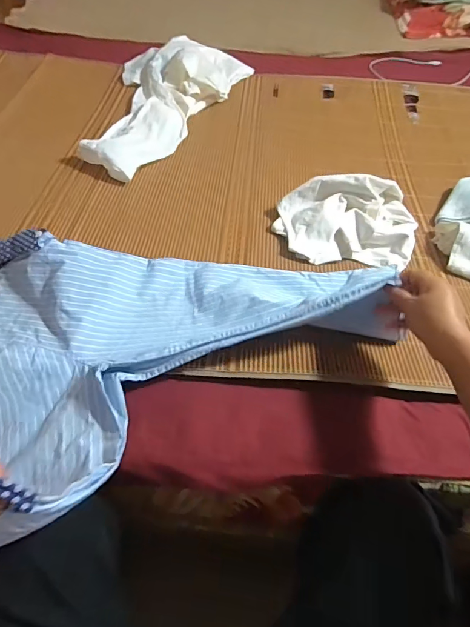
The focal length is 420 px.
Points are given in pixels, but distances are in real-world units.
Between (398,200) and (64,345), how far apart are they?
636 millimetres

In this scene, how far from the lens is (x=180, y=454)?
53.7cm

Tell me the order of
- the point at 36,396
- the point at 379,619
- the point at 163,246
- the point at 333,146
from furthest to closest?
the point at 333,146
the point at 163,246
the point at 36,396
the point at 379,619

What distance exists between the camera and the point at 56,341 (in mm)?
576

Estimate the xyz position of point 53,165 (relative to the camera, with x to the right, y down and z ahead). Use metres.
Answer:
(-0.372, -0.306, 0.867)

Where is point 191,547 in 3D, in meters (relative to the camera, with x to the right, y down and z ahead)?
(-0.065, 0.343, 0.636)

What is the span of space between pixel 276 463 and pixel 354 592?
0.532ft

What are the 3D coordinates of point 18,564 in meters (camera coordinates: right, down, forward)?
(-0.221, 0.256, 0.445)

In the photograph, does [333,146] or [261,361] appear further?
[333,146]

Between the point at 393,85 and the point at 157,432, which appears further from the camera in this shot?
the point at 393,85

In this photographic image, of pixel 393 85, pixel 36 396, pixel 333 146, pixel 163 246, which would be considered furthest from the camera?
pixel 393 85

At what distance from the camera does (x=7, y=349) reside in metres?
0.552

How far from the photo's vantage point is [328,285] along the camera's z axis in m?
0.687

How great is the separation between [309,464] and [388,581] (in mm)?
145

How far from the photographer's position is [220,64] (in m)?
1.140

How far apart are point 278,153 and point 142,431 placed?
28.20 inches

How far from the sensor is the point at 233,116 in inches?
42.22

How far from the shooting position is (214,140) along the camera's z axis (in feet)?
3.244

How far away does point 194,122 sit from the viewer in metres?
1.033

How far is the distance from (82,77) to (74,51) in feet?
1.288

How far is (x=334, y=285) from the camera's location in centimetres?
68.9

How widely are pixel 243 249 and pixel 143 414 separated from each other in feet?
1.144

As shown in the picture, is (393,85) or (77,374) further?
(393,85)
